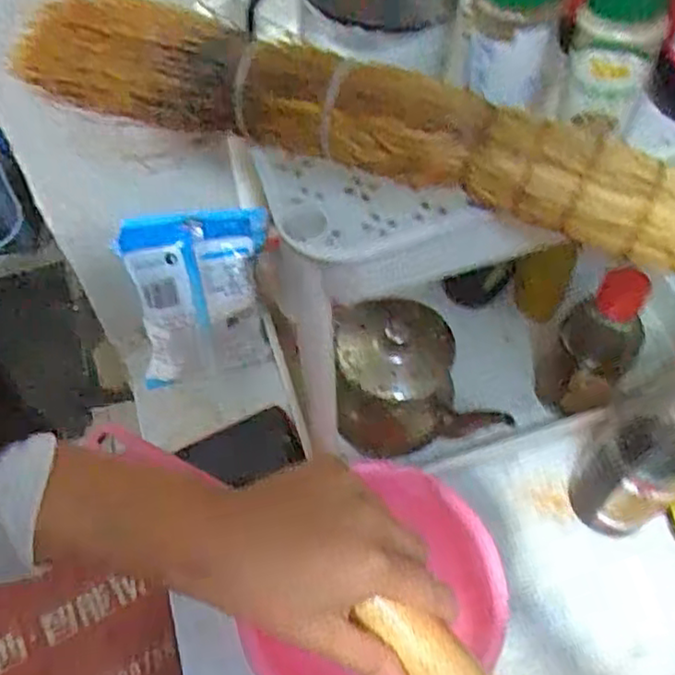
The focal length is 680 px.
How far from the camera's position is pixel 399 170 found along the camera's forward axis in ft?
0.883

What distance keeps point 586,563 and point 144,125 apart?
1.442 feet

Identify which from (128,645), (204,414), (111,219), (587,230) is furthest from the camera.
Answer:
(128,645)

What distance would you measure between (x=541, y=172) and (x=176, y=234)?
311mm

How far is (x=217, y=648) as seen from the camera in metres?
0.447

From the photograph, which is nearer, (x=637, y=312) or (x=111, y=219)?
(x=637, y=312)

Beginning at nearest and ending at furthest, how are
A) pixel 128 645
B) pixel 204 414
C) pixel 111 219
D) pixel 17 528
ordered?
pixel 17 528
pixel 111 219
pixel 204 414
pixel 128 645

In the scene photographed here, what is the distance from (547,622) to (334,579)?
0.251 m

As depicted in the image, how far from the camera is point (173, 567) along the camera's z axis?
29.2 cm

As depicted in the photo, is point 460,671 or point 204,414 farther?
point 204,414

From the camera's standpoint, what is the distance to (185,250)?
50.1 cm

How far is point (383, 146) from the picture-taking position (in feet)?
0.864

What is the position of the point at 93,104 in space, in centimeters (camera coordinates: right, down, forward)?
(-11.1, -10.6, 31.0)

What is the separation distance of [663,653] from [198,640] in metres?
0.324

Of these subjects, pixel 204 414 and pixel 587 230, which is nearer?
pixel 587 230

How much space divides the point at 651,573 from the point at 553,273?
0.821 ft

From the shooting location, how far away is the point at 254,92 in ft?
0.904

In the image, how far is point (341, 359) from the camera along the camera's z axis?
18.38 inches

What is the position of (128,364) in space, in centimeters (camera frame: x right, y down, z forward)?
(-18.9, 2.5, 61.5)

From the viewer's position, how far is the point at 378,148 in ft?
0.866

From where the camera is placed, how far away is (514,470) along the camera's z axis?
0.526 m

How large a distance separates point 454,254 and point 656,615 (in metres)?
0.362

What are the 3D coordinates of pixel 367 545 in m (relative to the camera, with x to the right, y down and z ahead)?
(0.013, 0.087, 0.285)
